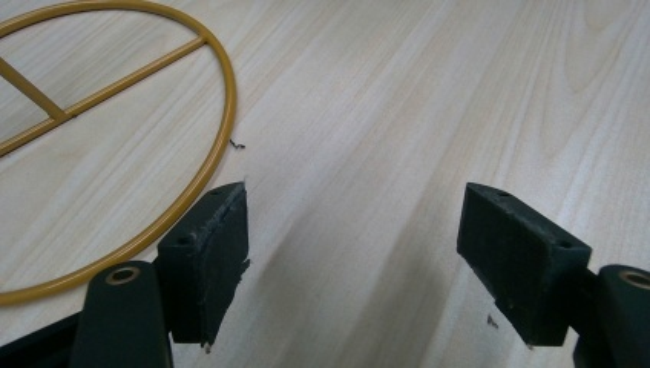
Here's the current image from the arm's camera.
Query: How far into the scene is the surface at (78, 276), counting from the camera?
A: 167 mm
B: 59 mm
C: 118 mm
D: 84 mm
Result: C
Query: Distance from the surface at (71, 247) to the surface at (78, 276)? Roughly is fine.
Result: 15 mm.
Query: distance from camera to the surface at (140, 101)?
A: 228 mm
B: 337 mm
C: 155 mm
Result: C
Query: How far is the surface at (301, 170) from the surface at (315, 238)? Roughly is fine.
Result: 29 mm.
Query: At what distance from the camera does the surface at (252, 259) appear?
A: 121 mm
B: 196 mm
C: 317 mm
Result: A
